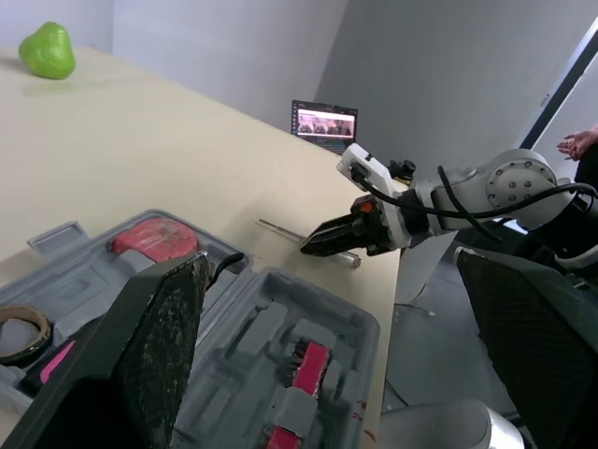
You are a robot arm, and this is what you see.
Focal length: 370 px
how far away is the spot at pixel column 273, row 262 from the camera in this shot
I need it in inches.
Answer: 14 in.
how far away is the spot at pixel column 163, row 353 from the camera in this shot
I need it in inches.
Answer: 3 in.
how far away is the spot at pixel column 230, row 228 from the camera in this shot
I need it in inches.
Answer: 15 in.
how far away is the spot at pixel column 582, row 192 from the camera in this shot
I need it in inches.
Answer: 12 in.
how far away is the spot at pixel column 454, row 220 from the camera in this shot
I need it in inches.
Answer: 14 in.
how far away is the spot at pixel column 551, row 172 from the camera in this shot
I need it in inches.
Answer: 12 in.
